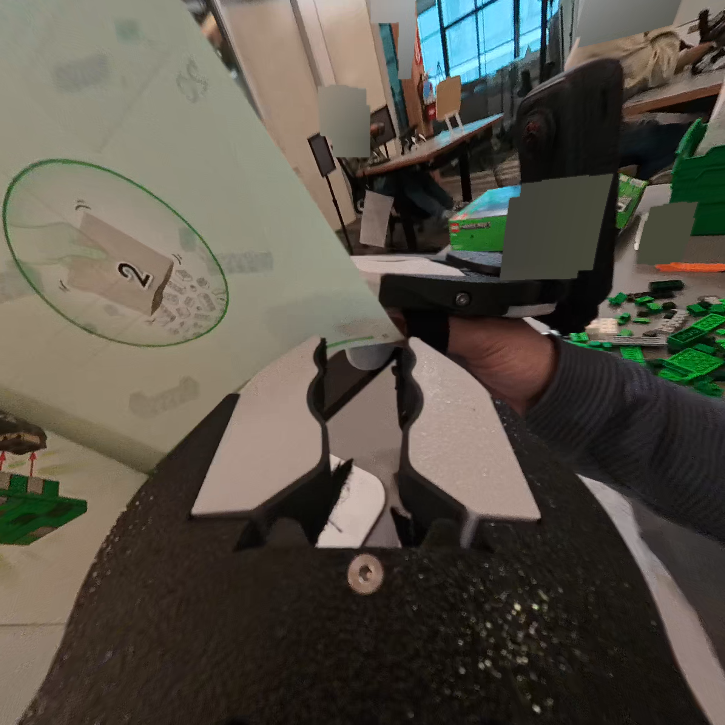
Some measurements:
I'm wondering how far the point at (57, 578) is from the point at (159, 710).
[1] 0.116 metres
[2] 0.033 metres
[3] 0.017 metres
[4] 0.062 metres
Answer:
1
How far is the point at (99, 336) from where the picture was taken?
[1] 0.038 metres
[2] 0.073 metres
[3] 0.141 metres
Answer:
3
For the log: distance between the point at (710, 652) and the point at (66, 394)?
[1] 0.381 metres
[2] 0.633 metres
Answer:
1
is the point at (159, 710) behind the point at (66, 394) depth-wise
[1] No
[2] Yes
Answer:
1
